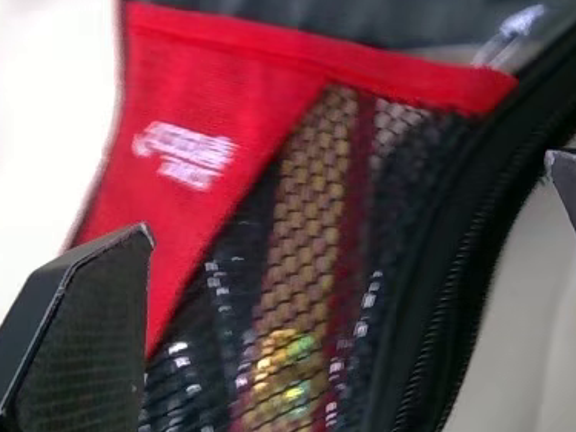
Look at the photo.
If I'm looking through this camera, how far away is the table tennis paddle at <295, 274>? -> The camera is 13.7 centimeters from the table tennis paddle at <295, 274>.
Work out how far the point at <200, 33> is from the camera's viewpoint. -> It's about 15.9 centimeters away.
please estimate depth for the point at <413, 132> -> It's 12.9 centimeters away.
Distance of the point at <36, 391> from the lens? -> 6.4 centimeters, roughly.
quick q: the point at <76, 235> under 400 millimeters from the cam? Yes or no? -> Yes.
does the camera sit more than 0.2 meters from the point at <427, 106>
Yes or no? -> No.
